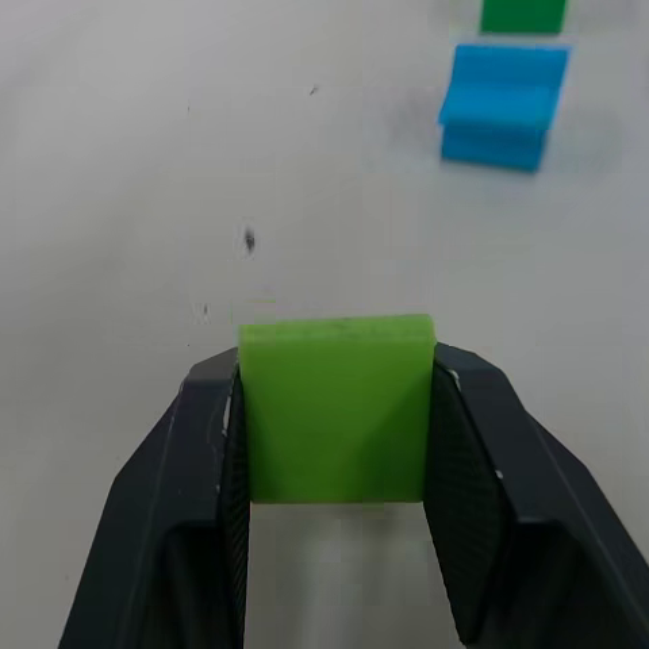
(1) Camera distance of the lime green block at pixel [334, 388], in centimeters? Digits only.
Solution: 8.0
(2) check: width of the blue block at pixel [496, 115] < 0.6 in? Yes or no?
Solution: no
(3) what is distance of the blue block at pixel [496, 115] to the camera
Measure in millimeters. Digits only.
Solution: 151
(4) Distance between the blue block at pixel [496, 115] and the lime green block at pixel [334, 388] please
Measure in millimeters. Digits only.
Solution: 113
